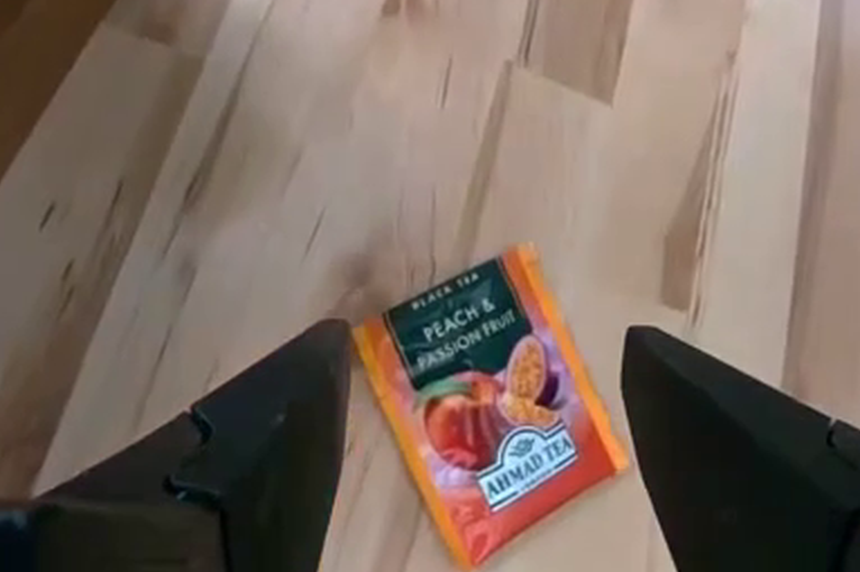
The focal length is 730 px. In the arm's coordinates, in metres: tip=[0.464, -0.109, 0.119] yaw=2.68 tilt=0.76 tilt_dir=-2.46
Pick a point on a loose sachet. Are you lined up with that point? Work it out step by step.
Loose sachet: pixel (490, 402)
Where the gripper would land if it went straight down: (336, 417)
Gap right in the image ~ 0.045 m
Gap up in the image ~ 0.006 m
Image right, in the arm's axes = (cos(yaw), sin(yaw)) = (cos(2.68), sin(2.68)) = (-0.895, 0.445)
Image up, in the arm's axes = (-sin(yaw), cos(yaw)) = (-0.445, -0.895)
Move = gap right * image right + gap up * image up = 0.045 * (-0.895, 0.445) + 0.006 * (-0.445, -0.895) = (-0.043, 0.015) m
Target = tip + move = (0.464, -0.109) + (-0.043, 0.015) = (0.421, -0.094) m
Distance to move = sqrt((-0.043)**2 + 0.015**2) = 0.046 m
Lined up (within 0.02 m)? 0.046 >= 0.02, so no
